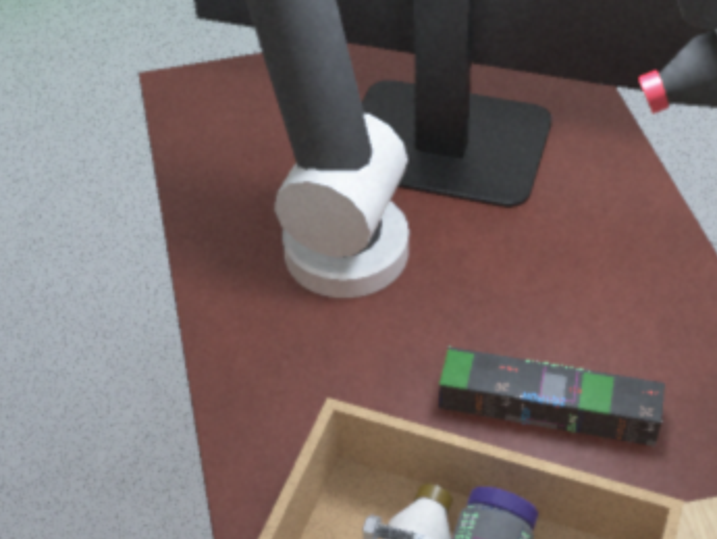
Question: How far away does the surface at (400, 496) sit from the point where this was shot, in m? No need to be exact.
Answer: Roughly 1.0 m from the viewpoint.

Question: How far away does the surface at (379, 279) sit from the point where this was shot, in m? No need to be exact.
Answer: The depth is 1.1 m.

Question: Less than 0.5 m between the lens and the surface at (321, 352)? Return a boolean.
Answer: false

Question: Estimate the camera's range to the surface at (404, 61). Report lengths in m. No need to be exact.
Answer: 1.4 m or so.

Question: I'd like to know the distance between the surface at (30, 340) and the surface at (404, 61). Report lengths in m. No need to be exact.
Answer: Roughly 0.9 m.

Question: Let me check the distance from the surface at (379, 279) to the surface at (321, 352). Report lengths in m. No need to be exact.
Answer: About 0.1 m, straight-line.

